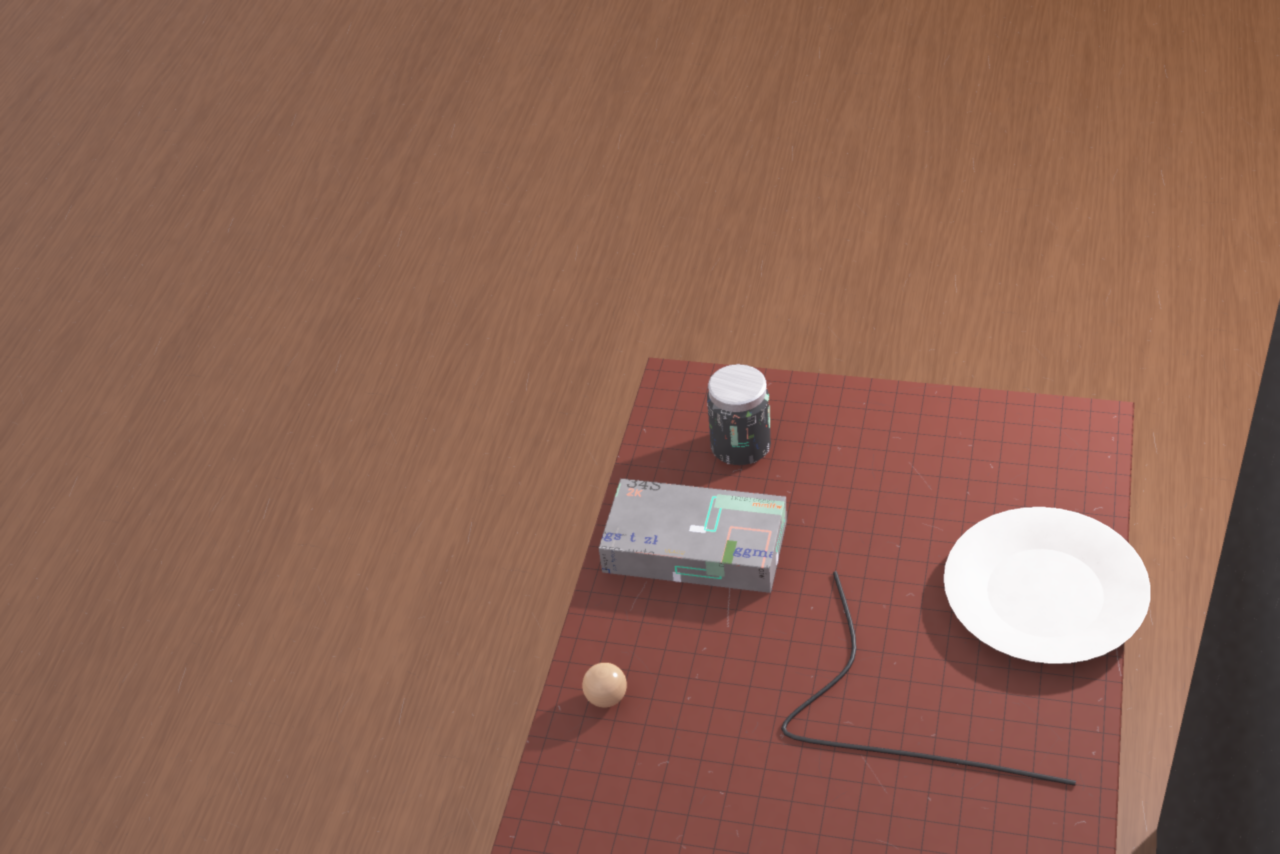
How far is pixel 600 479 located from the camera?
3.103 meters

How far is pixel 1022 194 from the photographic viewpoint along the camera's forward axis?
356.8 centimetres

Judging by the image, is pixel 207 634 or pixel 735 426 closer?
pixel 735 426

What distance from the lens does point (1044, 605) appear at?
1.745 metres

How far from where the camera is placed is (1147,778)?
8.475 ft

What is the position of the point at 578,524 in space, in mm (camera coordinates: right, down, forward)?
(-106, 169, 3032)

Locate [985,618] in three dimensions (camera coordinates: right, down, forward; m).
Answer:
(0.342, 0.189, 1.732)

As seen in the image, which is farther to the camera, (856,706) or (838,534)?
(838,534)

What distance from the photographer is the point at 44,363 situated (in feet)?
11.318

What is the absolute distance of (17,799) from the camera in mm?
2724

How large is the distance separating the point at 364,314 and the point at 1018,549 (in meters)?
1.951

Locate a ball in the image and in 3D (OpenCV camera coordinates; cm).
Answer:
[604,685], at (-3.4, 24.8, 167.8)

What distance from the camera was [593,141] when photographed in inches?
150.38

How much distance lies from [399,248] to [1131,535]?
1587mm

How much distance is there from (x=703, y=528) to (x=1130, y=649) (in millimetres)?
1202

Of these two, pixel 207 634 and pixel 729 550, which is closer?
pixel 729 550

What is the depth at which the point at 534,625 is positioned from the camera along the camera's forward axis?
9.456 feet

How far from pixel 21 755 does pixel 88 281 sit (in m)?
1.185
